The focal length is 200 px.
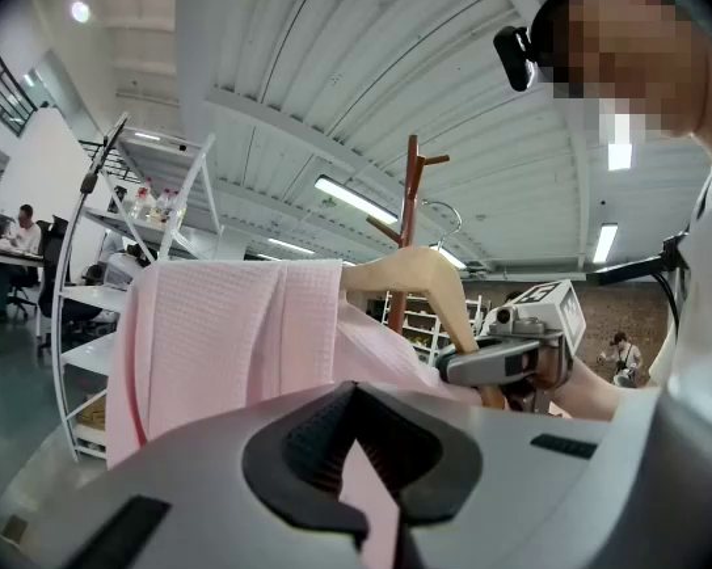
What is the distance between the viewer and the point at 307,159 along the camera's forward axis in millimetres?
2124

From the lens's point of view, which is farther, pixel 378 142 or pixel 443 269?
pixel 378 142

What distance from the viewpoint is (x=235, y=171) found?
2.438 meters

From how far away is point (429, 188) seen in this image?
7.481 feet

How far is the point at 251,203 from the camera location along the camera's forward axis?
3164mm

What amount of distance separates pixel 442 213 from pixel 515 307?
296.9 cm

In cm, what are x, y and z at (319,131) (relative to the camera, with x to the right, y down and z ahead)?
(-36.5, -153.7, 169.8)

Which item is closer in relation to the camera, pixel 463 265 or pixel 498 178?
pixel 498 178

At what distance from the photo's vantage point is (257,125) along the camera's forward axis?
1.435m

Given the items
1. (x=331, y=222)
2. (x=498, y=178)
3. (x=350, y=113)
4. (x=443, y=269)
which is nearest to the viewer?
(x=443, y=269)

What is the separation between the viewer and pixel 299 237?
415.4cm

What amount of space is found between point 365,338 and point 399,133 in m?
2.080

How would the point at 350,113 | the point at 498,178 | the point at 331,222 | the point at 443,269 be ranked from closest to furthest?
the point at 443,269, the point at 350,113, the point at 498,178, the point at 331,222

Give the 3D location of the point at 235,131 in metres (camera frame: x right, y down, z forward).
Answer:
(-1.313, -1.688, 1.668)

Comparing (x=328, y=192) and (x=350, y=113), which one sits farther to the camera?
(x=328, y=192)

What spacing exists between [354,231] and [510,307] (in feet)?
12.738

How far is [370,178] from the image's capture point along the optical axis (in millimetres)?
2077

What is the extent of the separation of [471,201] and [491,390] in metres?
2.815

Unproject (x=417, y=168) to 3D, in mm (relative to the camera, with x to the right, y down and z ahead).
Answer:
(126, -240, 367)

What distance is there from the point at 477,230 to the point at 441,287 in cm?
348.7

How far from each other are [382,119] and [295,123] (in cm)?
80.3

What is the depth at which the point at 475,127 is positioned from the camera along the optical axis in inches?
50.42

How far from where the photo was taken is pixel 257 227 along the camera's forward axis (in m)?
3.986
